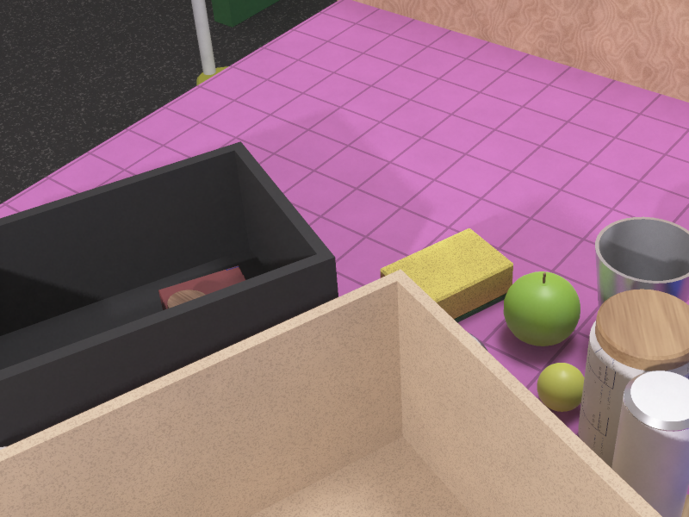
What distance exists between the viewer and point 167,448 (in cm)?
69.9

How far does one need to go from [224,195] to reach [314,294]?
19.0 cm

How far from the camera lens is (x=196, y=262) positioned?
3.349 ft

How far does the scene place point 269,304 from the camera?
0.833 meters

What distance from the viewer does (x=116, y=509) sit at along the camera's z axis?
27.75 inches

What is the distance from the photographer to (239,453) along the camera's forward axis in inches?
29.23

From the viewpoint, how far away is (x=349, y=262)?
1.019 m

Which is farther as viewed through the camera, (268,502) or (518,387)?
(268,502)

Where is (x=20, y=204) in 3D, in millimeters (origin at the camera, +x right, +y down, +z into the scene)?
(-353, -59, 1128)

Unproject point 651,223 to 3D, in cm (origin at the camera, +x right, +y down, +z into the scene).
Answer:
(26.3, -3.0, 88.5)

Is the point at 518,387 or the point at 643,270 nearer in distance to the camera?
the point at 518,387

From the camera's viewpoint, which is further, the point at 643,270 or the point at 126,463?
the point at 643,270

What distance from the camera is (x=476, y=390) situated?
68.9cm

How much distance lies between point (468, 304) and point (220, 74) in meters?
0.547

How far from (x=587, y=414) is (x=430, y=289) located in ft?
0.633

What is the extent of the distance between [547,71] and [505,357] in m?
0.503

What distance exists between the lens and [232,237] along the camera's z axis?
102.4 centimetres
